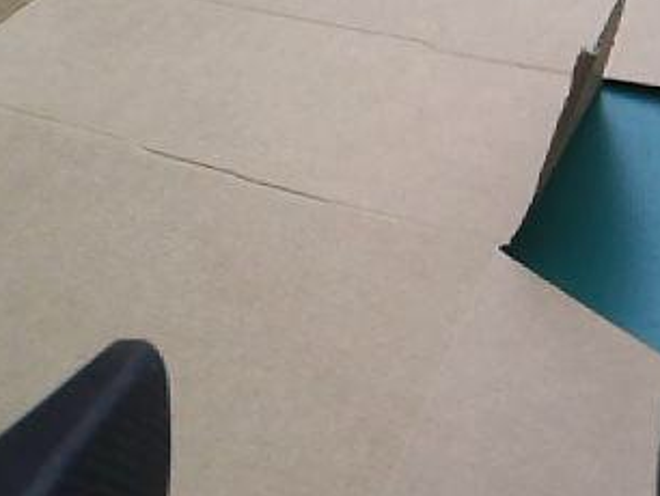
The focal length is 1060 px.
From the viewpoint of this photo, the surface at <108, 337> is 37.5 centimetres away.
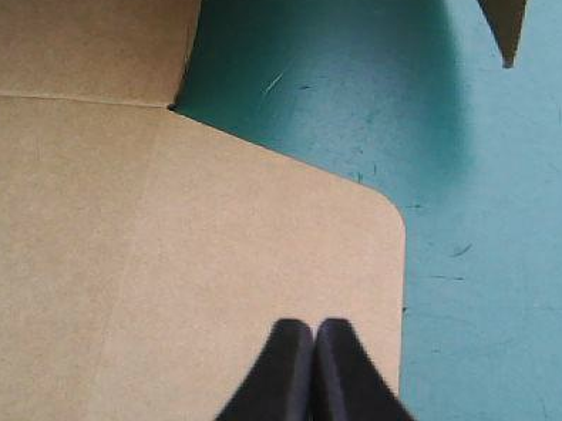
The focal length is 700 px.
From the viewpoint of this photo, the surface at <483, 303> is 24.4 centimetres away.
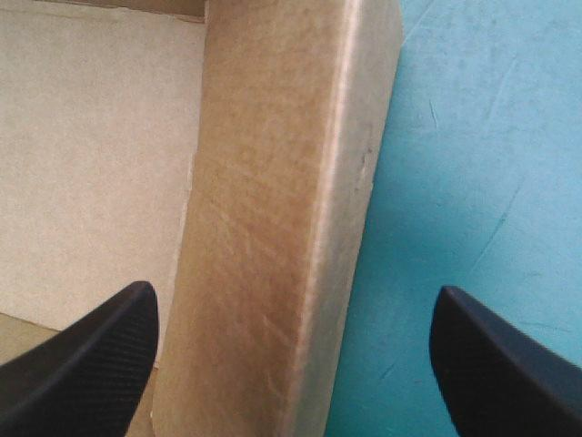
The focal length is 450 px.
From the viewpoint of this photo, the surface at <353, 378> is 21.0 centimetres away.
